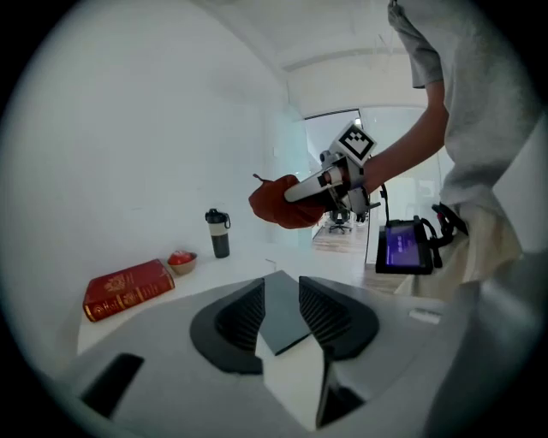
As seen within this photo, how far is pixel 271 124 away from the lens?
3.548ft

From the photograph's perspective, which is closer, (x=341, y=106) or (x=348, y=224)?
(x=341, y=106)

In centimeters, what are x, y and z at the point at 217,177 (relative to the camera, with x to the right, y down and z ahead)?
(-31.9, -22.2, 65.4)

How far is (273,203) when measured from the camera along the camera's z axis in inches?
9.46

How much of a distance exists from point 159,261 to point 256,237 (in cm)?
65.4

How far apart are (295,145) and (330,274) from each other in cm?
170.1

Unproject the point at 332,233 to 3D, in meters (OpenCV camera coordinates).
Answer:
(1.641, 0.441, 3.579)

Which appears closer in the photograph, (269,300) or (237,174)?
(269,300)

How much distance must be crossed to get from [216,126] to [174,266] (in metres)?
0.731

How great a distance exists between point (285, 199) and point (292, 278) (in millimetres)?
262

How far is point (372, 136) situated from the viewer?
1.500 metres

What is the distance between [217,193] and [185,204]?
0.187 meters

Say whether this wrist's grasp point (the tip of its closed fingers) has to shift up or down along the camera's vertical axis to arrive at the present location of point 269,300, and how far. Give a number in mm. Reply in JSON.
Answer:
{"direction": "down", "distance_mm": 148}

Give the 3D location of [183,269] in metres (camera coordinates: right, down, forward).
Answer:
(-0.327, 0.181, 0.382)

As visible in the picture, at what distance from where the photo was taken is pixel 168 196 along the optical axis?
1.435 feet

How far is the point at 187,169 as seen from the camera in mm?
501

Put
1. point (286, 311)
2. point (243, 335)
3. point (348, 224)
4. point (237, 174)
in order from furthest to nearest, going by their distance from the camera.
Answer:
point (348, 224), point (237, 174), point (286, 311), point (243, 335)

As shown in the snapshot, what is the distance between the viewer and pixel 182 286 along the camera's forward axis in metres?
0.328

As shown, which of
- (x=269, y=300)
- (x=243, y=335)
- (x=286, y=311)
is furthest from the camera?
(x=269, y=300)

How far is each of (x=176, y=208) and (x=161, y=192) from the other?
9.2cm

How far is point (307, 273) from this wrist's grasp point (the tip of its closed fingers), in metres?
0.339

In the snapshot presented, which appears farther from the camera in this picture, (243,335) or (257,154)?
(257,154)

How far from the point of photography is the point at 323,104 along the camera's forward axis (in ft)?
5.754

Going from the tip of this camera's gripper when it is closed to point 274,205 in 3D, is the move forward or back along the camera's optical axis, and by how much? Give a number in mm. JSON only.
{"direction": "forward", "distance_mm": 131}

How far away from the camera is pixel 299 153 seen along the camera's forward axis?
1724mm

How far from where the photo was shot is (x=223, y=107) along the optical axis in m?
0.621

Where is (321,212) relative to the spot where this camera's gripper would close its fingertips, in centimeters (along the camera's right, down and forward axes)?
(7.6, -6.4, 12.4)
